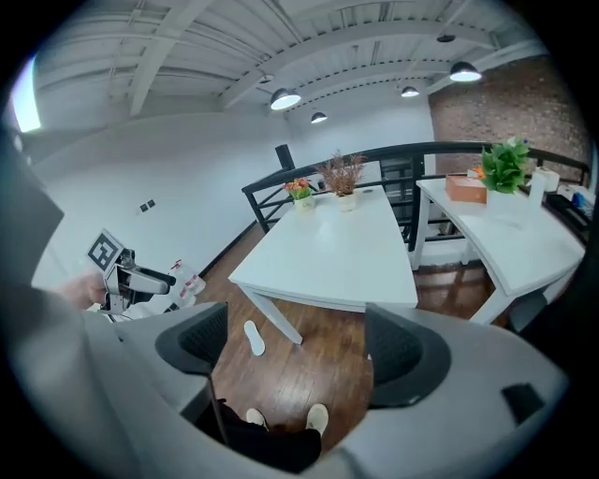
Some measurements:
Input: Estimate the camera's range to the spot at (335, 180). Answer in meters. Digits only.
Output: 0.629
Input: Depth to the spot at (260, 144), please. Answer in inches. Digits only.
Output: 145.5
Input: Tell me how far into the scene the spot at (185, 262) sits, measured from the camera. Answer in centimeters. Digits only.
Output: 201.9
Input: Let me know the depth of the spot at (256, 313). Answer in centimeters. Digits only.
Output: 129.3
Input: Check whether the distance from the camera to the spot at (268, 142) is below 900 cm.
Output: Yes
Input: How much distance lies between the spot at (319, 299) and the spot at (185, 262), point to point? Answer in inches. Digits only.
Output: 101.2
